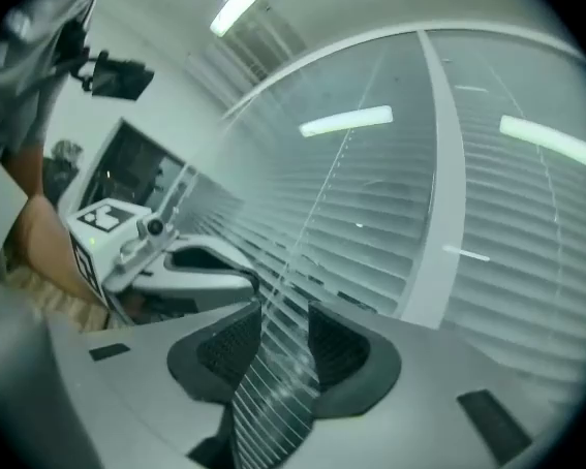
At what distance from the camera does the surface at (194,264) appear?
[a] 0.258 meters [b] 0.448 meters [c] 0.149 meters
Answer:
c
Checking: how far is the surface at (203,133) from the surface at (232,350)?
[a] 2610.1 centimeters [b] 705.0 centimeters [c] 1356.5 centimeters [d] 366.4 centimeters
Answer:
d
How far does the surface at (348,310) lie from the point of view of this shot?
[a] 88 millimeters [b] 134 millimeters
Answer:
a
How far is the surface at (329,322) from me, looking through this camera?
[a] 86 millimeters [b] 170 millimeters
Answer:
a
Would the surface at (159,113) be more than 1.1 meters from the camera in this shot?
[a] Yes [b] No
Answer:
a
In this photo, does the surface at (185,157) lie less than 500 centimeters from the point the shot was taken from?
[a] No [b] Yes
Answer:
b
